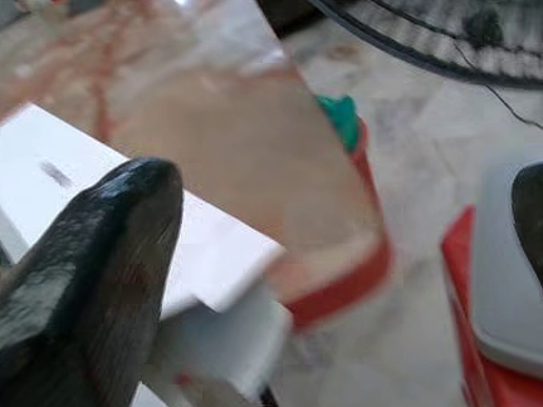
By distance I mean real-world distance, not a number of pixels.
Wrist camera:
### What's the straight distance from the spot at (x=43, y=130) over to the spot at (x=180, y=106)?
Close to 3.7 inches.

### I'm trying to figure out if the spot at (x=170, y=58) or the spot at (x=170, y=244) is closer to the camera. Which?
That would be the spot at (x=170, y=244).

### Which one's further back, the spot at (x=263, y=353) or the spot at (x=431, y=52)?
The spot at (x=431, y=52) is the more distant one.

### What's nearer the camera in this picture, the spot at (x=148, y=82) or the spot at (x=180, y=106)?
That's the spot at (x=180, y=106).

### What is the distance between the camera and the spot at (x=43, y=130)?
Its depth is about 13.2 inches.

